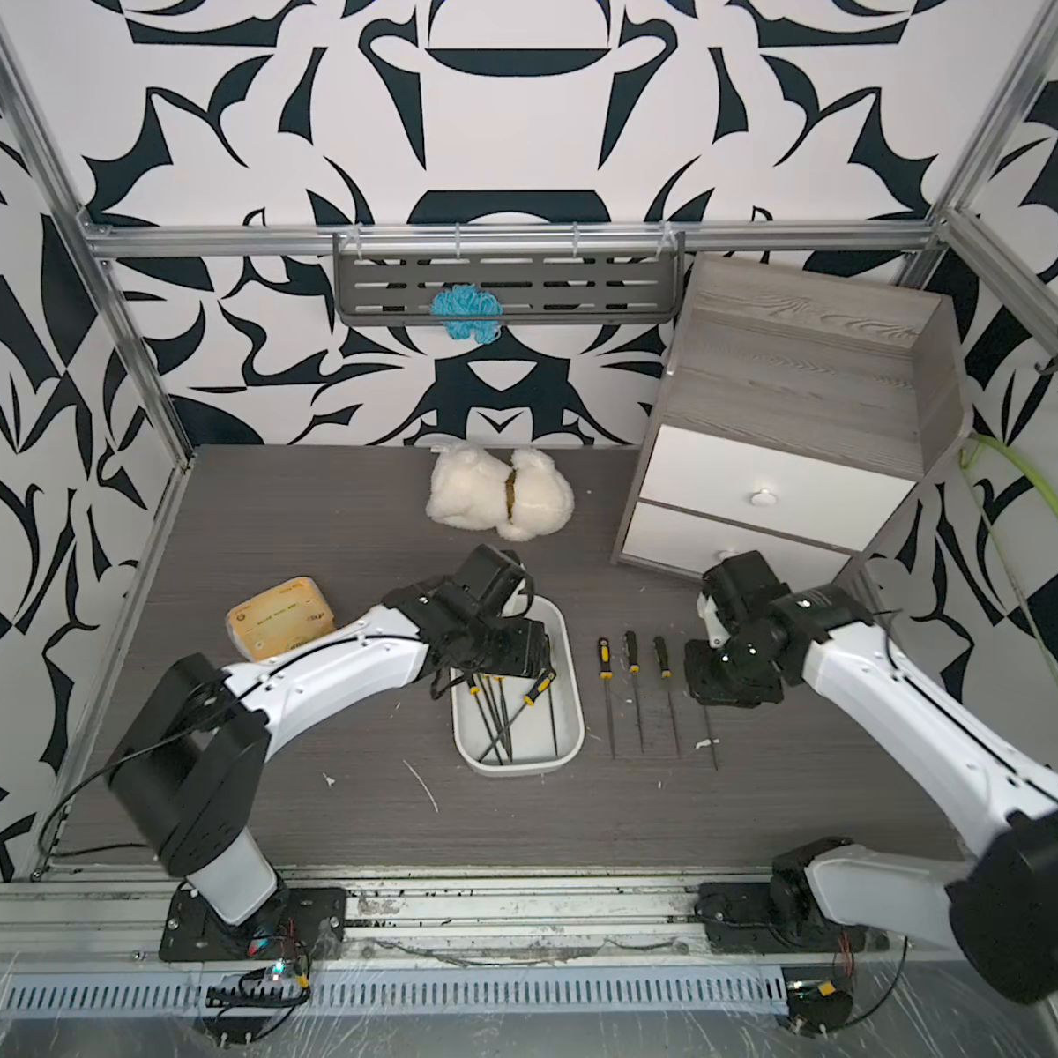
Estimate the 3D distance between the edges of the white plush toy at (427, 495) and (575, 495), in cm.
23.3
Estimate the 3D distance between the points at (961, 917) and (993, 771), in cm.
10.4
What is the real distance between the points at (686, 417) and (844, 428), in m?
0.190
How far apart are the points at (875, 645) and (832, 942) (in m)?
0.414
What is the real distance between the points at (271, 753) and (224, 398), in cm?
86.8
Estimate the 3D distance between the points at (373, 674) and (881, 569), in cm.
93.5
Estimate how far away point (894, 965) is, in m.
0.728
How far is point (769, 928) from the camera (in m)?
0.740
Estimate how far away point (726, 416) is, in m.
0.821
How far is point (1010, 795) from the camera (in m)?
0.436
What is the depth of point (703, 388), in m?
0.871
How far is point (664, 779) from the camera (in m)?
0.857
